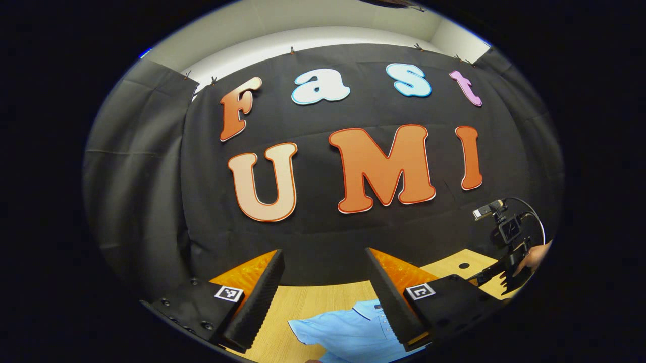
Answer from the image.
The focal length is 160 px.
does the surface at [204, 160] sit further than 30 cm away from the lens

yes

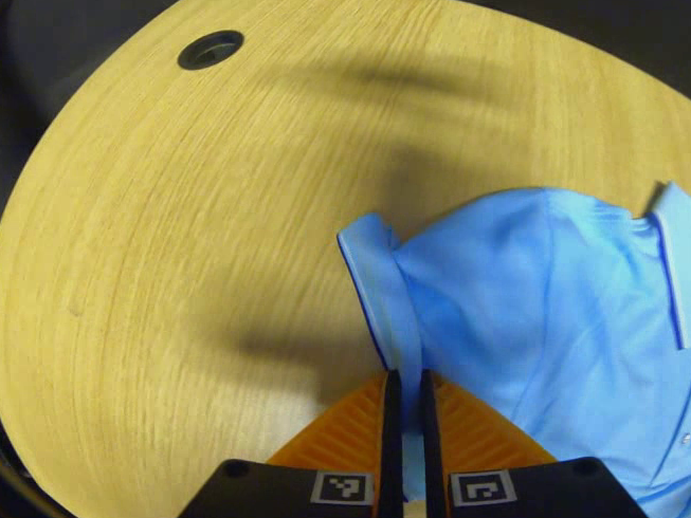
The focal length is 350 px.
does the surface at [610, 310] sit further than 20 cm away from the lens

no

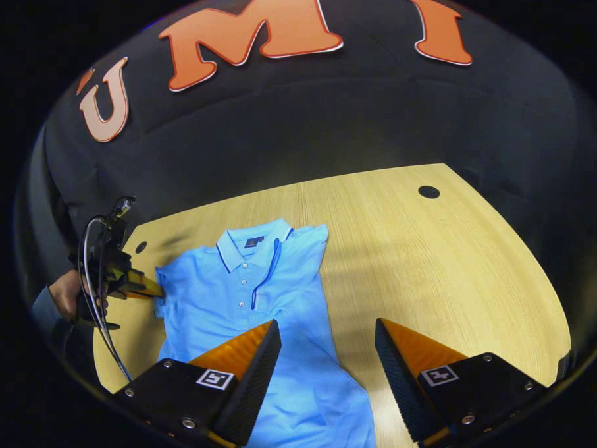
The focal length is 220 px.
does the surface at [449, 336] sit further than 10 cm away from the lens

yes

